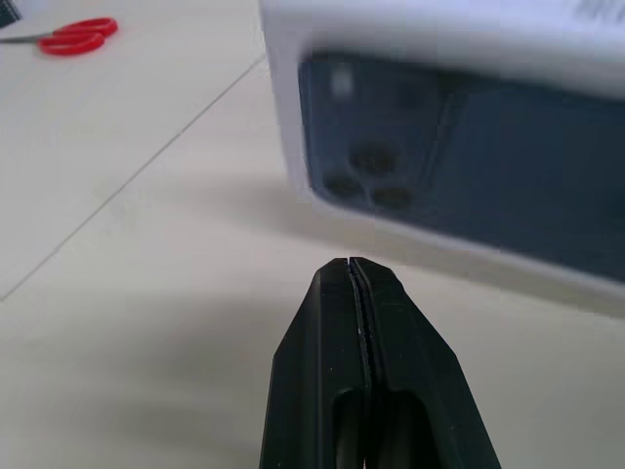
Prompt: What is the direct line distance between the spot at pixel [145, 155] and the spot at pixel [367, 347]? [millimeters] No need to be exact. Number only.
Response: 262

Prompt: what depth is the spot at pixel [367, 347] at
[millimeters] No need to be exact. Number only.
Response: 65

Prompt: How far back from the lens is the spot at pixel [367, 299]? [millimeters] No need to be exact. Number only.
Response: 73

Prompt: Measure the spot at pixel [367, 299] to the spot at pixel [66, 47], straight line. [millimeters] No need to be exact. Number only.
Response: 497

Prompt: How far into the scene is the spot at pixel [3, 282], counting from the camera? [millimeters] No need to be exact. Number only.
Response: 215

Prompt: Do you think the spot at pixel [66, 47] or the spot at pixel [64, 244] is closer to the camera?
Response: spot at pixel [64, 244]

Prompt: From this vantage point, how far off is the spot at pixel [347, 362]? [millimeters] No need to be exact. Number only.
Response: 61

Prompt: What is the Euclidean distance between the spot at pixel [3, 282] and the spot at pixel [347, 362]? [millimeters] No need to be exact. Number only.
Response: 237

